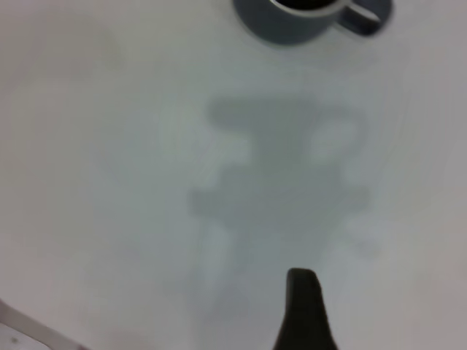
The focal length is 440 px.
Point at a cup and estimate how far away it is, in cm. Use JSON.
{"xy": [284, 22], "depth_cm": 32.9}
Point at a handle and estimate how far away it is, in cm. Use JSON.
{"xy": [365, 25], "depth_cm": 39.6}
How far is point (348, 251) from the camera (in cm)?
41.5
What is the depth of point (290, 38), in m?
0.37
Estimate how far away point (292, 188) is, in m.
0.40
